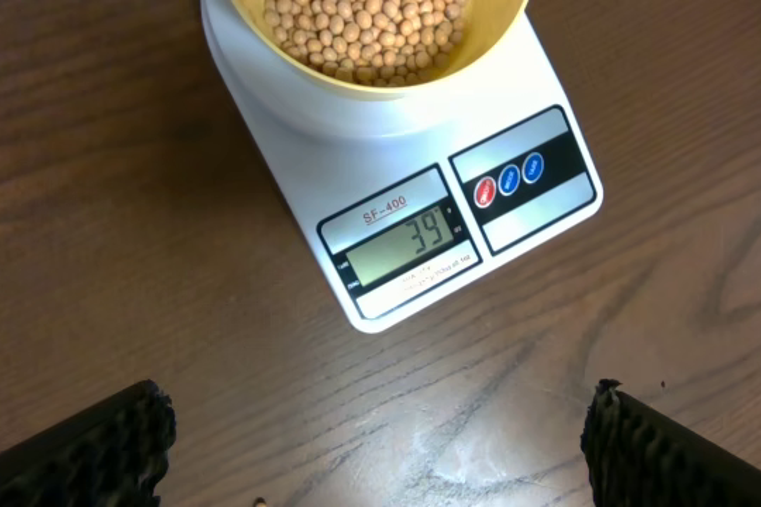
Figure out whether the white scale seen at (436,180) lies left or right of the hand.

Right.

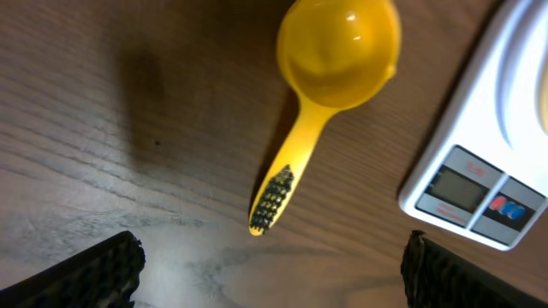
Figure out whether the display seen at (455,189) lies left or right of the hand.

Right.

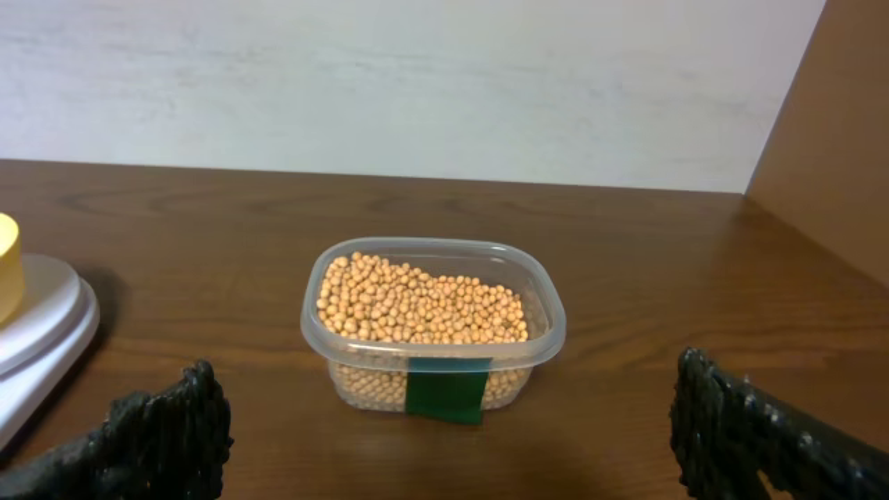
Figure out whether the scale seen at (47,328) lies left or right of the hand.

Left.

